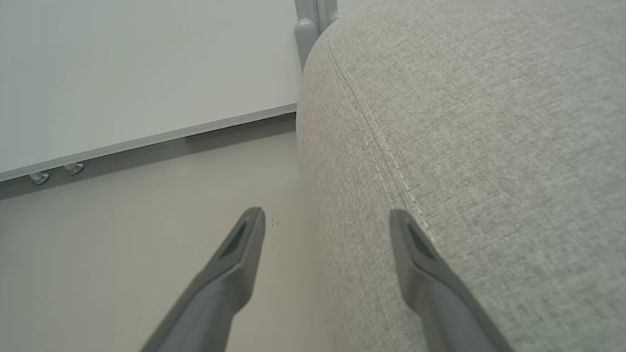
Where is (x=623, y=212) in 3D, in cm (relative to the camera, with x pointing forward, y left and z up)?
(8.5, -8.9, -1.0)

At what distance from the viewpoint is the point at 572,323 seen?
7.5 cm

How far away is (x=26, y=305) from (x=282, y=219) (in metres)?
0.454

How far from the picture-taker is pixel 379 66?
0.189m

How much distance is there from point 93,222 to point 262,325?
0.434 metres

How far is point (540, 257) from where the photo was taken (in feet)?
0.288

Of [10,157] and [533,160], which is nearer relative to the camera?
[533,160]

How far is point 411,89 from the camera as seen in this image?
161 millimetres

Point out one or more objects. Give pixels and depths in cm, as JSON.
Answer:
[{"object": "white partition", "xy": [98, 47], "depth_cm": 53.5}, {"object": "seat", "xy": [543, 123], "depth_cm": 11.5}]

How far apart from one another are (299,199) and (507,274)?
48.9cm

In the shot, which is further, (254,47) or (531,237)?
(254,47)

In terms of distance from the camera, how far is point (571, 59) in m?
0.132

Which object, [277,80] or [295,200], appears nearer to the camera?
[295,200]

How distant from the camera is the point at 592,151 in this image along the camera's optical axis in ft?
0.329

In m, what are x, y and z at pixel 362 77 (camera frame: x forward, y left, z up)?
(0.194, -0.031, 0.061)

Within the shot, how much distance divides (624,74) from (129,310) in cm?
58.8

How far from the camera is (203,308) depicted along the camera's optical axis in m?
0.069

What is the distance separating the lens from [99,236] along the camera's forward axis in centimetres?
58.1
